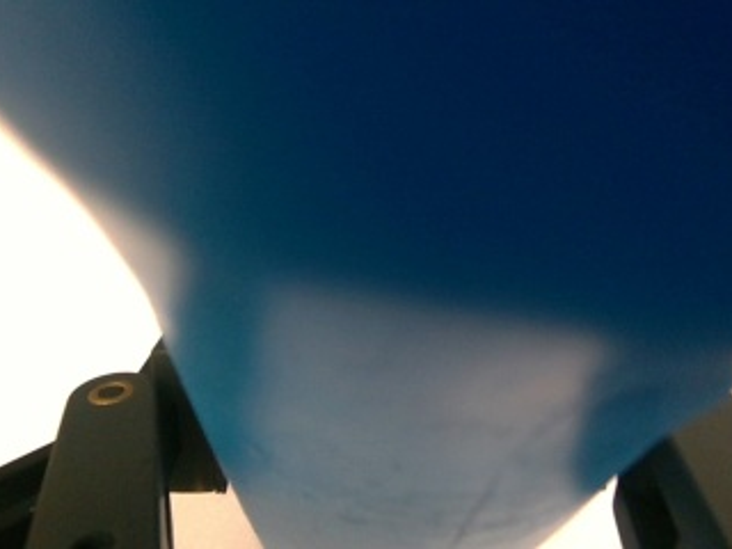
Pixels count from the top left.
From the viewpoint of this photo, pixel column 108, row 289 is one hundred eighty-eight millimetres away.
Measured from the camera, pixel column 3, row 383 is one hundred sixty-four millimetres away.
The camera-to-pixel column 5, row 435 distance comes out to one hundred fifty-four millimetres.
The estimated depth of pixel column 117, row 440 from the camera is sixty-one millimetres.
